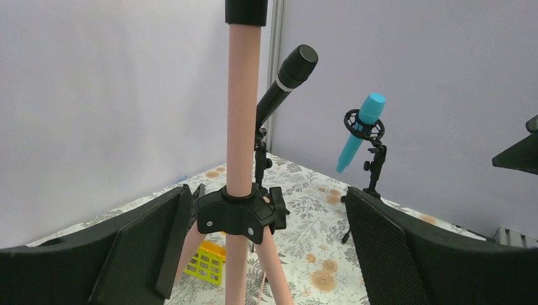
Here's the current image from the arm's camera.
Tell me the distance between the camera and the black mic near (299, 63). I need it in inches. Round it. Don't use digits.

sixteen inches

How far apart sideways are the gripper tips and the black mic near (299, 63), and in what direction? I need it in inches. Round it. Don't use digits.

right two inches

